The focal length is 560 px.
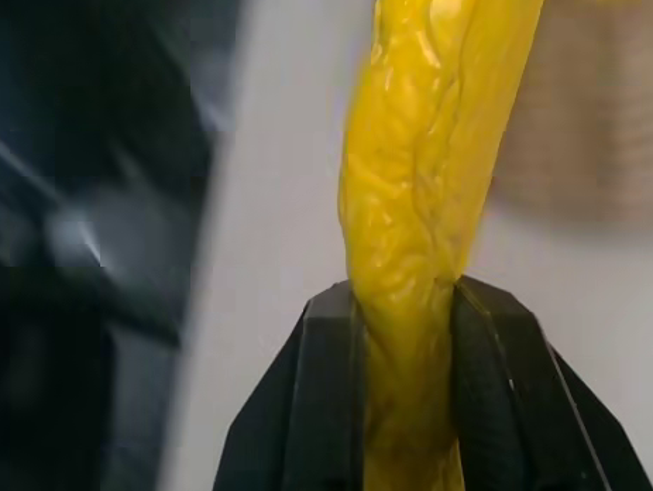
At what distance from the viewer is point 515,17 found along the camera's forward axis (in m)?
0.085

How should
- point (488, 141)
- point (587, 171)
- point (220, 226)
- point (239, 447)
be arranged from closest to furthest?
point (239, 447) < point (488, 141) < point (587, 171) < point (220, 226)

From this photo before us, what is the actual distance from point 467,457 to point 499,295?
0.023m

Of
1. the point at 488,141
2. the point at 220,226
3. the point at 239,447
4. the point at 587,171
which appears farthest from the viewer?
the point at 220,226

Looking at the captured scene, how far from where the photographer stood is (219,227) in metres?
0.267

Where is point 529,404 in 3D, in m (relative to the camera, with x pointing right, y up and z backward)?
(0.023, -0.018, -0.063)

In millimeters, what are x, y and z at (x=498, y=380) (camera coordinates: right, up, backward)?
(21, -16, -66)

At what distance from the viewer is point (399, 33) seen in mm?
80

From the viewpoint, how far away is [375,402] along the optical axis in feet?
0.264

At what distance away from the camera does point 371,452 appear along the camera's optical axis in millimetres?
82

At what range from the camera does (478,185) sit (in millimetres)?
92

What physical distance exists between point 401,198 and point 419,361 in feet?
0.078

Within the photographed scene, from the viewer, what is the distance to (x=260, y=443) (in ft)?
0.210

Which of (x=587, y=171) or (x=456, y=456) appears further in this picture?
(x=587, y=171)

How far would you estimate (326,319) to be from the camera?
75mm

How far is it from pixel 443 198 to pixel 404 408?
0.104 ft

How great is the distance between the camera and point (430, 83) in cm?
7.9

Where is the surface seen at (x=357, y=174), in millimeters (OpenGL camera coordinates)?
(5, 10, -82)

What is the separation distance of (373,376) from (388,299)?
0.037 ft

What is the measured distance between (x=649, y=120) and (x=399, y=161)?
0.421 ft

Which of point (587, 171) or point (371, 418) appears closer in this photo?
point (371, 418)

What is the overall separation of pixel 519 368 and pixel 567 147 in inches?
5.28

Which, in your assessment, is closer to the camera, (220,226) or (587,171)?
(587,171)
